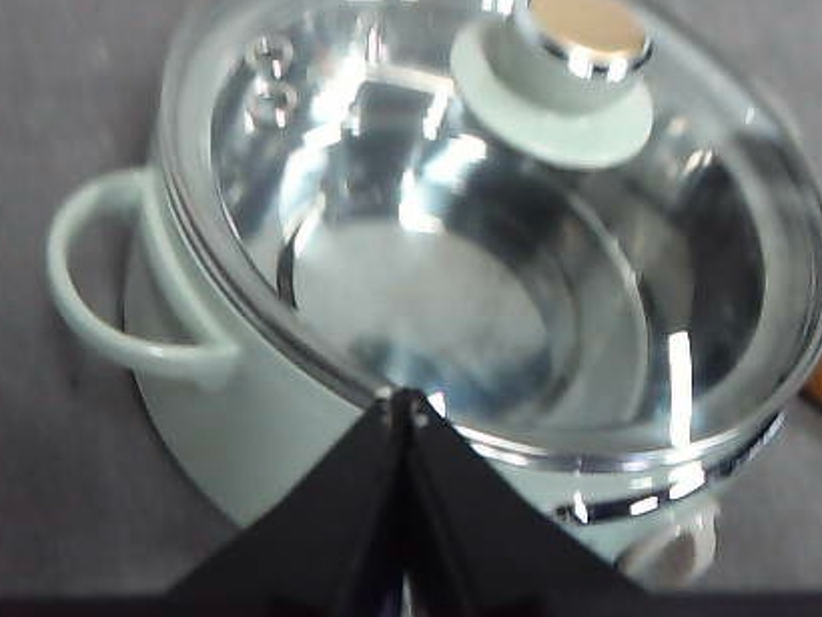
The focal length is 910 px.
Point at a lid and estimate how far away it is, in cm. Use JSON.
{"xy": [448, 187], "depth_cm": 42.3}
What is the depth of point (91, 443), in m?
0.357
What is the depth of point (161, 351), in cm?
25.0
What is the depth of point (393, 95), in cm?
38.4
